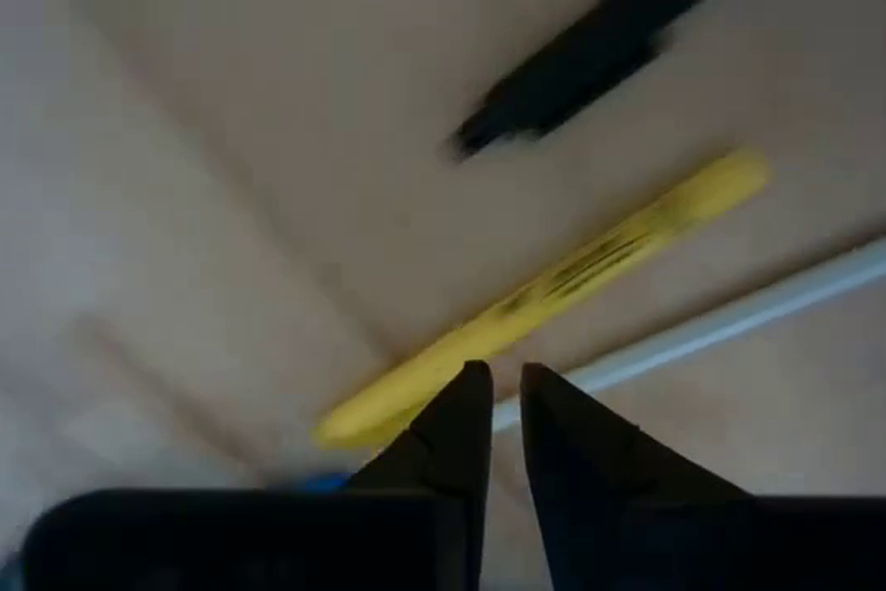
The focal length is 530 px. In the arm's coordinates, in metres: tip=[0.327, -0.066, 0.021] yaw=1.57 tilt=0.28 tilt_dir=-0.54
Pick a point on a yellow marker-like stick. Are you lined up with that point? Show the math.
Yellow marker-like stick: pixel (369, 419)
Going straight down, the gripper lands at: (524, 303)
Gap right in the image ≈ -0.044 m
Gap up in the image ≈ -0.043 m
Image right, in the arm's axes = (cos(yaw), sin(yaw)) = (cos(1.57), sin(1.57)) = (0.001, 1.000)
Image up, in the arm's axes = (-sin(yaw), cos(yaw)) = (-1.000, 0.001)
Move = gap right × image right + gap up × image up = -0.044 × (0.001, 1.000) + (-0.043) × (-1.000, 0.001) = (0.043, -0.044) m
Goal = tip + move = (0.327, -0.066) + (0.043, -0.044) = (0.370, -0.110) m
Length of the move = √(0.043² + (-0.044)²) = 0.062 m
Lined up (within 0.02 m)? 0.062 ≥ 0.02, so no
